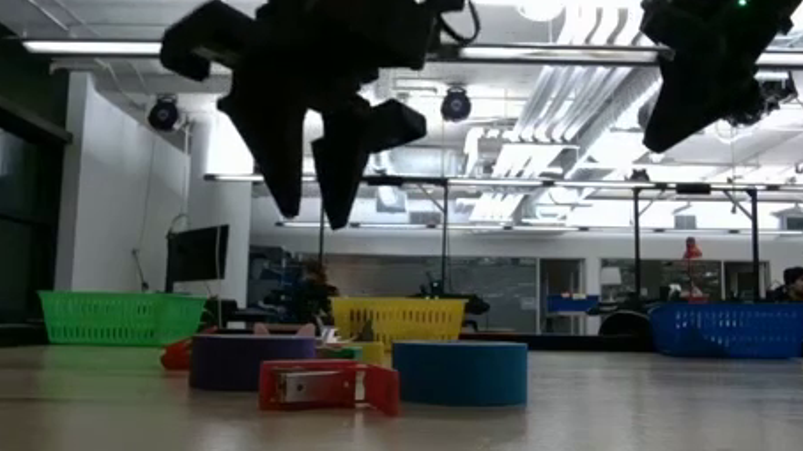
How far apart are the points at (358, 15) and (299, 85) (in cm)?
5.0
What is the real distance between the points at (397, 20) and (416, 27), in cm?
1.7
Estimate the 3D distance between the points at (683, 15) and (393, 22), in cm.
26.0
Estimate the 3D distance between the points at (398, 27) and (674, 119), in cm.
30.6
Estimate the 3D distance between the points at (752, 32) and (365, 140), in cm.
34.4
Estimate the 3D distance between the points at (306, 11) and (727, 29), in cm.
35.7
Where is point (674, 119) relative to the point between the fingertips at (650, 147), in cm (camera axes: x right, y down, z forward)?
0.7, -1.8, -3.6
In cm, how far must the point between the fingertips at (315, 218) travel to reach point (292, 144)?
4.8
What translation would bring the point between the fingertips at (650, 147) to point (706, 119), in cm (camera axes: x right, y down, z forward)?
4.5, -2.2, -1.9
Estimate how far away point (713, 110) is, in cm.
52.8
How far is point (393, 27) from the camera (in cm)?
31.8
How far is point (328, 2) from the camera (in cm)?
33.4
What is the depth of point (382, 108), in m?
0.412
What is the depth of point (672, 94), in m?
0.514
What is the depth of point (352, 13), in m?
0.321
